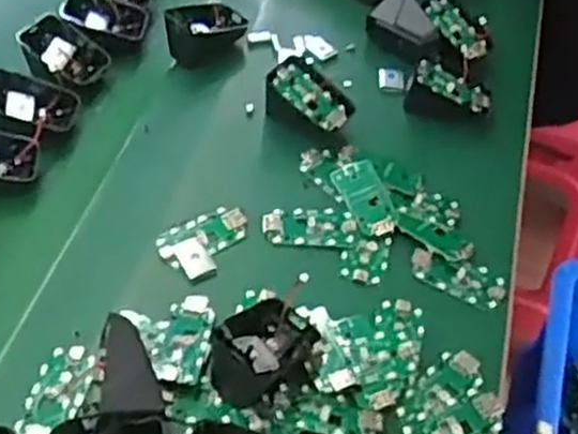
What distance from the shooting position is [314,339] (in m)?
0.517

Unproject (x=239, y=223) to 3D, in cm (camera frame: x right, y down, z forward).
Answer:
(-3.5, 0.4, 58.3)

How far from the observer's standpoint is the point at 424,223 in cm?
59.5

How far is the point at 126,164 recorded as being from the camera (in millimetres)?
612

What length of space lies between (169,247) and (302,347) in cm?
11.7

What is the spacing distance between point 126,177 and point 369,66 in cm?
24.1

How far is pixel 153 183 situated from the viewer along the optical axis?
60.0 centimetres

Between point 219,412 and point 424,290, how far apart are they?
0.164 m

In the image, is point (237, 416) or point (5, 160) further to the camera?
point (5, 160)

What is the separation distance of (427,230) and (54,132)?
0.963 feet

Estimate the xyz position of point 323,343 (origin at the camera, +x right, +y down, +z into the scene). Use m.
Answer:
(0.022, 0.078, 0.517)

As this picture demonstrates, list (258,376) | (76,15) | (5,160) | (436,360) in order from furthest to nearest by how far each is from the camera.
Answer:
(76,15) → (5,160) → (436,360) → (258,376)

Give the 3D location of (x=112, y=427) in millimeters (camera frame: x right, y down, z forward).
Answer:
(-90, 107, 424)

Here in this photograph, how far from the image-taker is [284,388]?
49.7cm

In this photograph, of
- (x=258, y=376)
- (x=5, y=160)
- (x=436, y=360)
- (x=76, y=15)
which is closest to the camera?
(x=258, y=376)

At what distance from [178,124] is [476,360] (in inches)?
11.30

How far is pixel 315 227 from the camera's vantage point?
58.4cm

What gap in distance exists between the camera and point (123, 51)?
0.698 metres

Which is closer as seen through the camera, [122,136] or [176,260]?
[176,260]

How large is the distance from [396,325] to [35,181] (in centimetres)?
28.1

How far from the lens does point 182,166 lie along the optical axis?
2.016 feet

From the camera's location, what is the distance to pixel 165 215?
582 millimetres
